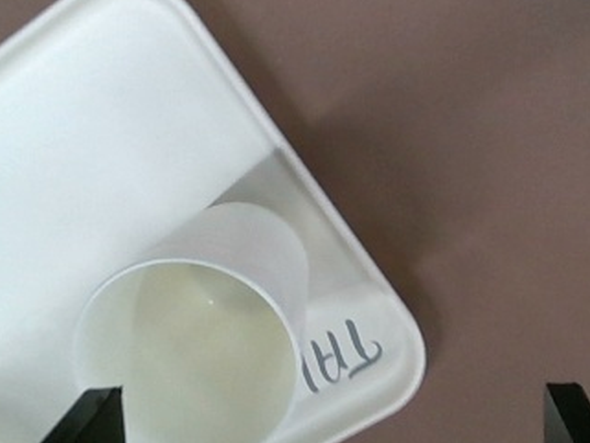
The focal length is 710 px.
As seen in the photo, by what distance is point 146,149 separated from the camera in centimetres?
30.5

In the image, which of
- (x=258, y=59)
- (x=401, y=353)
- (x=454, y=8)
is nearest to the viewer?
(x=454, y=8)

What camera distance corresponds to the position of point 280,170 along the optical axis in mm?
298

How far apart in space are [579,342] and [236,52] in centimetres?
19.5

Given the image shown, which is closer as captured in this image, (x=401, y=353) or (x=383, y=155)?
(x=383, y=155)

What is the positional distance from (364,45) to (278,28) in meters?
0.035

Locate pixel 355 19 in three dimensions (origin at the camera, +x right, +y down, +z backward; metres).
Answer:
(0.024, -0.080, -0.275)

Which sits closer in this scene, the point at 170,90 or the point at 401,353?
the point at 170,90

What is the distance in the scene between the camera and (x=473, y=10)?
10.46 inches

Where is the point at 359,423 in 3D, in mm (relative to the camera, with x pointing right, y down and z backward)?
(30, 89, -328)

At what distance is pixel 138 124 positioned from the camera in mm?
301

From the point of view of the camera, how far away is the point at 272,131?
29.0 cm

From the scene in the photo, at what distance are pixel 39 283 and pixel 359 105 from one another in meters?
0.167

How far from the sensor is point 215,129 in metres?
0.296

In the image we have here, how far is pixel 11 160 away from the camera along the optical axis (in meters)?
0.319

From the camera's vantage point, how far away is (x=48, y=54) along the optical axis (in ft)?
0.969

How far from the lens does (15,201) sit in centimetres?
32.6

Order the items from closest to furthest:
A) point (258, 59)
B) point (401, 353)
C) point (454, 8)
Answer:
point (454, 8) → point (258, 59) → point (401, 353)

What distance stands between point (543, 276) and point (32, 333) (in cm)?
23.3

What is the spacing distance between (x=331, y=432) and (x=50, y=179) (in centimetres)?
16.8

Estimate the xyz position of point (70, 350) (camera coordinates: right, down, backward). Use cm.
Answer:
(-10.1, 5.8, -34.9)

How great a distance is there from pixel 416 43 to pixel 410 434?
0.596 ft

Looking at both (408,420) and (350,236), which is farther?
(408,420)
